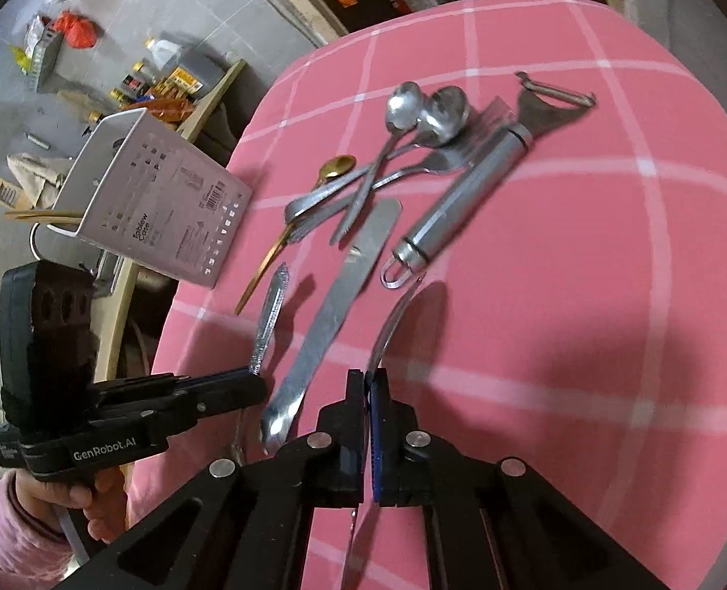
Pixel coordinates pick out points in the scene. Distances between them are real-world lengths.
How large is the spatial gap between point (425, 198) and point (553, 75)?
0.129m

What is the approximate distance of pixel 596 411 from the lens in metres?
0.084

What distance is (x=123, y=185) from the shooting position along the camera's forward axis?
0.534 ft

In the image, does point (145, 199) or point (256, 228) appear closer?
point (145, 199)

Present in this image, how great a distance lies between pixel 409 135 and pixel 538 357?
0.516 ft

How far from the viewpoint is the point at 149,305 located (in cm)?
59.9

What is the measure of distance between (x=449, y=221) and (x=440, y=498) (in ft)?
0.368

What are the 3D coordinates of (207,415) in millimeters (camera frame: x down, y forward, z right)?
(62, 136, -80)

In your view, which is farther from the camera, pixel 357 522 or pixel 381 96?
pixel 381 96

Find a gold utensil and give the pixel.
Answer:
(40, 214)

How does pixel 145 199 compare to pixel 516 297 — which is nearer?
pixel 516 297

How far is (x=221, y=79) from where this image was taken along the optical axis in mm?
581

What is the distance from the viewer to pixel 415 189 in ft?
0.553

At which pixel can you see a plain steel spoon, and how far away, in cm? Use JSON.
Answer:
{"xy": [390, 318], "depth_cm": 13.3}

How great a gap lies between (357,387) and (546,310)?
0.079 metres

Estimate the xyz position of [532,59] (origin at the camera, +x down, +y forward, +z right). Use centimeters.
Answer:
(-16.3, 14.4, 11.7)

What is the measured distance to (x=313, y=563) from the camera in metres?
0.114

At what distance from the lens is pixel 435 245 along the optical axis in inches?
5.36

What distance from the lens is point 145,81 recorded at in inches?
22.64
